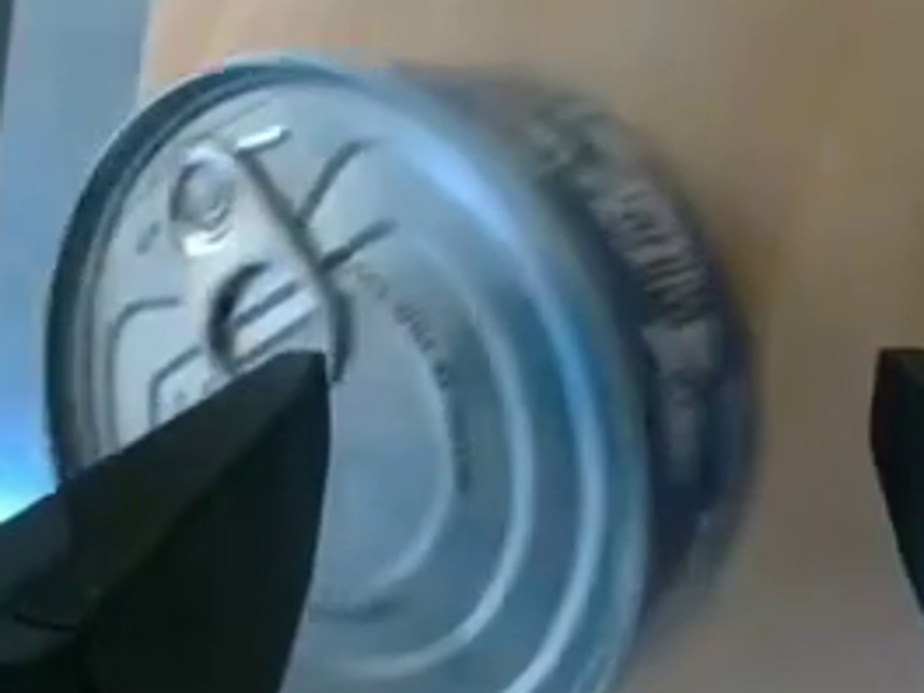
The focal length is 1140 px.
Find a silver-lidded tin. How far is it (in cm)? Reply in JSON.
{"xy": [421, 222], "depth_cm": 11.6}
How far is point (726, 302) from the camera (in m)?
0.13
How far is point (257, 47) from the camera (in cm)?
16.3
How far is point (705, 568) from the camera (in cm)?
13.4
